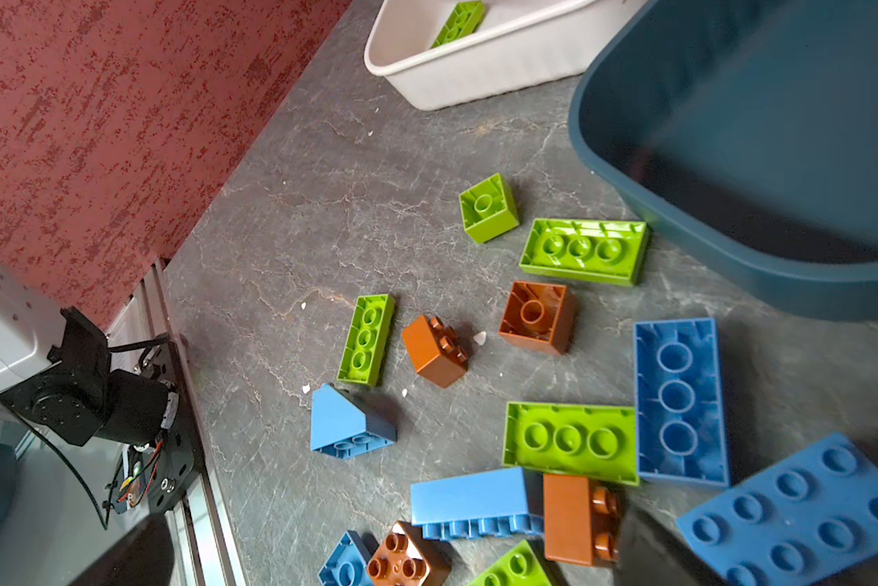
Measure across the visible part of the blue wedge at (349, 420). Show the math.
Real size ≈ 5.5 cm
Opposite edges: (310, 420), (392, 422)
Size in pixels = √((392 - 310)² + (422 - 420)²) = 82 px
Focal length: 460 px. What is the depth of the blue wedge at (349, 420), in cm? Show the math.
Distance = focal length · real size / size in pixels = 460 · 5.5 / 82 = 30.9 cm
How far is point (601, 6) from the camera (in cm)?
26.5
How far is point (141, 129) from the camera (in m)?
0.638
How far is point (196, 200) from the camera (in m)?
0.717
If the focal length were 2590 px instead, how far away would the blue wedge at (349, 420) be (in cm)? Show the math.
Distance = focal length · real size / size in pixels = 2590 · 5.5 / 82 = 173.7 cm
